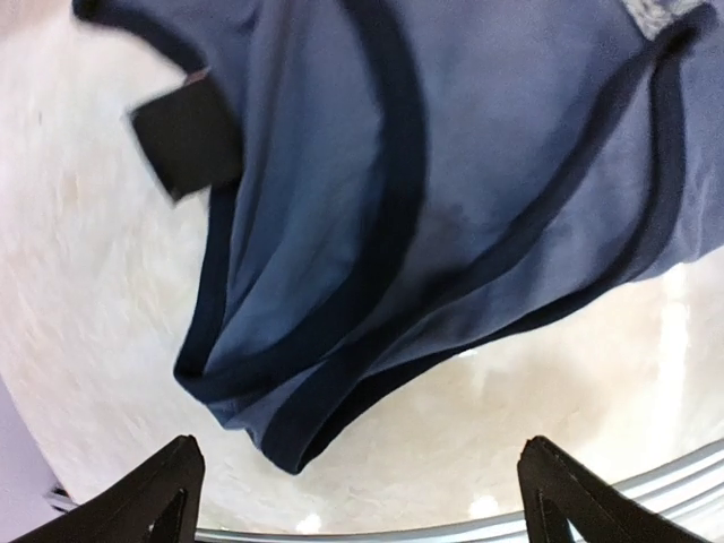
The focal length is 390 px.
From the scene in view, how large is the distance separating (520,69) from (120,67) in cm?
17.9

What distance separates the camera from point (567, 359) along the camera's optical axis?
0.150m

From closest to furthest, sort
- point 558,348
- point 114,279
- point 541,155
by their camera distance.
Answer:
point 541,155 → point 558,348 → point 114,279

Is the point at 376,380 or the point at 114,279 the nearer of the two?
the point at 376,380

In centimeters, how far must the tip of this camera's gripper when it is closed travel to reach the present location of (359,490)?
11.3

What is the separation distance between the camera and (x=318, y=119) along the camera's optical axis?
0.135 meters

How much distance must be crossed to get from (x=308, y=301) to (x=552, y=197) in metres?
0.103

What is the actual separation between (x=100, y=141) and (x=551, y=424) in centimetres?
26.1

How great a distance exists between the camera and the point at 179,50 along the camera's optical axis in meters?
0.136

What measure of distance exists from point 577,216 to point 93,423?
0.304 m

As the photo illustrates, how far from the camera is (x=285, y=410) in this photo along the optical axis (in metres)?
0.142

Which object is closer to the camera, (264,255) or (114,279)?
(264,255)

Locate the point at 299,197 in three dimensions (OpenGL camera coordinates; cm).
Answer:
(-2.3, 2.6, -14.4)

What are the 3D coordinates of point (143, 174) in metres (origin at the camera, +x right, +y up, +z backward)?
(-0.100, 0.042, -0.156)

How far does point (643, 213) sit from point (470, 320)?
86 mm

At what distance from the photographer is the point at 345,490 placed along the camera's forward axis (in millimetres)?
185

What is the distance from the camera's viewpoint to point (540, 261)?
13.3cm

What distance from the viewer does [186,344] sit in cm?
16.7

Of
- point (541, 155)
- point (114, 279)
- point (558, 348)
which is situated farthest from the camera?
point (114, 279)

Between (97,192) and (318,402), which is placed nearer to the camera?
(318,402)

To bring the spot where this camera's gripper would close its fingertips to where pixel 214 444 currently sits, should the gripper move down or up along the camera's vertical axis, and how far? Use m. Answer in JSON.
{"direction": "down", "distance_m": 0.047}

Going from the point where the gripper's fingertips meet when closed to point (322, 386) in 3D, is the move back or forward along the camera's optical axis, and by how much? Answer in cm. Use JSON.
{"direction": "forward", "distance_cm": 4.8}

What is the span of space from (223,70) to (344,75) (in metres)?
0.049

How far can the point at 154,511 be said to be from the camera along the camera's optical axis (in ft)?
0.216

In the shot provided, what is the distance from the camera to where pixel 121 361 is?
18.5 centimetres

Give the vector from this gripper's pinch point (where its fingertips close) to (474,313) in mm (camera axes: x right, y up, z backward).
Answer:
(42, 35, -44)

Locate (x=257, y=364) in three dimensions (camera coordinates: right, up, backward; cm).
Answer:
(-4.3, -4.2, -15.7)
